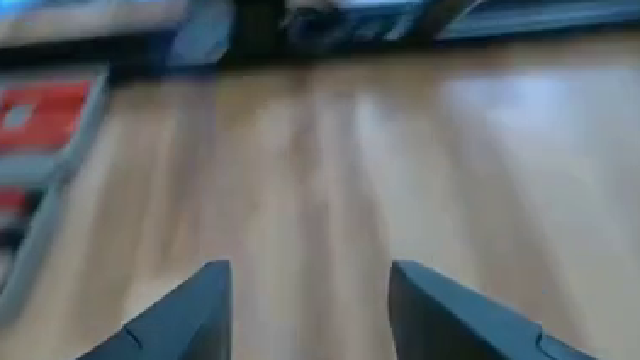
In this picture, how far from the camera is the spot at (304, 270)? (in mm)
346 mm.
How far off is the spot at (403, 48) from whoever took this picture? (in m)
0.499 m.
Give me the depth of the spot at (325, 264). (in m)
0.349 m.
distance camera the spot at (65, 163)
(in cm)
41.2 cm.
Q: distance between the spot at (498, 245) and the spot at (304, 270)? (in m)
0.119 m.
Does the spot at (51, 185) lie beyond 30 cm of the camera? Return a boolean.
True
